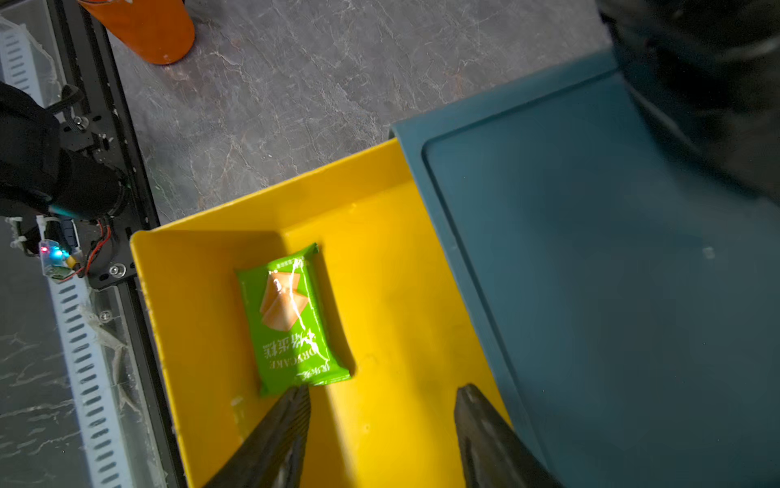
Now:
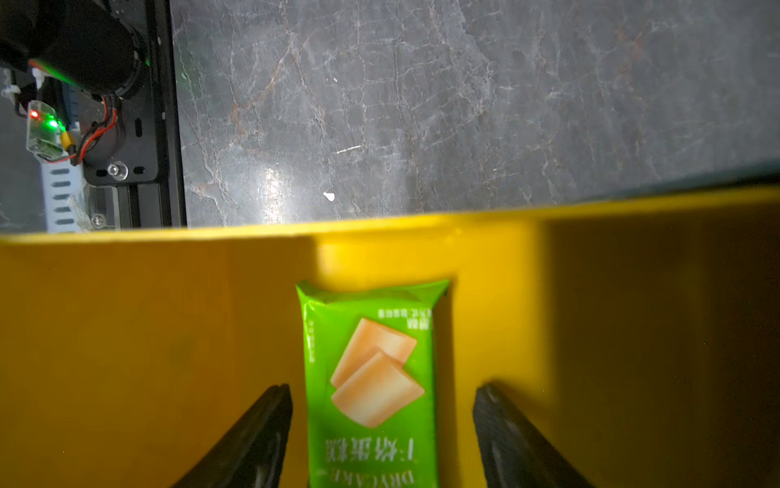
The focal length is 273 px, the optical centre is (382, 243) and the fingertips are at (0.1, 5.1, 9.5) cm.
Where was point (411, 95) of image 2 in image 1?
[326, 149]
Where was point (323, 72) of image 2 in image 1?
[260, 153]
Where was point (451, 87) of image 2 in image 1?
[351, 135]
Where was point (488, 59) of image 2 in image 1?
[370, 111]
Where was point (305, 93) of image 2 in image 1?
[251, 171]
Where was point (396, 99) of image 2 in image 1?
[316, 155]
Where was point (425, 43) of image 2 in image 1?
[325, 114]
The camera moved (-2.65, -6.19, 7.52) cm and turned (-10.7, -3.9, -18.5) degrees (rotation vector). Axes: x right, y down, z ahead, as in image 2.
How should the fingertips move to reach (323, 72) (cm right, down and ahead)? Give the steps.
In image 1: (260, 153)
Lens distortion: small, but non-square pixels can throw off triangulation
Estimated depth: about 24.7 cm
Right of the camera: about -5.4 cm
Down from the camera: about -14.4 cm
Offset = (right, down, depth) - fingertips = (-5.4, -14.4, 24.7) - (0.1, 5.1, 9.5) = (-5.5, -19.5, 15.2) cm
Is that point where the fingertips would close? no
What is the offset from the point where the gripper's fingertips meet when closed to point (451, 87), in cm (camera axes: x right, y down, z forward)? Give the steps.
In image 1: (351, 135)
Lens distortion: small, but non-square pixels can throw off triangulation
Estimated depth: about 24.4 cm
Right of the camera: about 6.2 cm
Down from the camera: about -13.0 cm
Offset = (right, down, depth) - fingertips = (6.2, -13.0, 24.4) - (0.1, 5.1, 9.5) = (6.1, -18.1, 14.9) cm
Is that point where the fingertips would close? no
